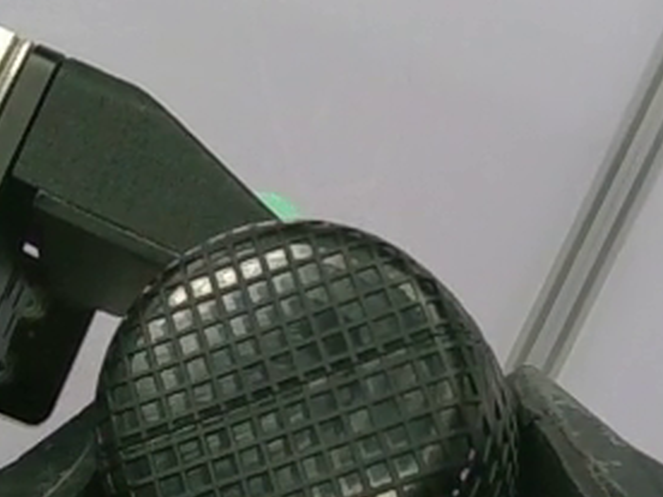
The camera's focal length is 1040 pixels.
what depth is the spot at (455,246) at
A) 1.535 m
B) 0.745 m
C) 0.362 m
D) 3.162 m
B
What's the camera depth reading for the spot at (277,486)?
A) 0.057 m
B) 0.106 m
B
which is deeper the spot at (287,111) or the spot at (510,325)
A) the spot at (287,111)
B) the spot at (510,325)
B
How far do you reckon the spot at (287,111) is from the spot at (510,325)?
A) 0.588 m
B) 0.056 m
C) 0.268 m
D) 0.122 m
C
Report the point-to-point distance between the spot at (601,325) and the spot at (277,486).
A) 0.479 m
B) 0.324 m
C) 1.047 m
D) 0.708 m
D
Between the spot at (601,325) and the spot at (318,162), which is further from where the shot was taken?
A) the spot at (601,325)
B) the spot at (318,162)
A
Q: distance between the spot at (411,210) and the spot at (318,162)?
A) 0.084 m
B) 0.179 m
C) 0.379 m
A
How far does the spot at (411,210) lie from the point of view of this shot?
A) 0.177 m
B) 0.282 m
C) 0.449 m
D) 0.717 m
D
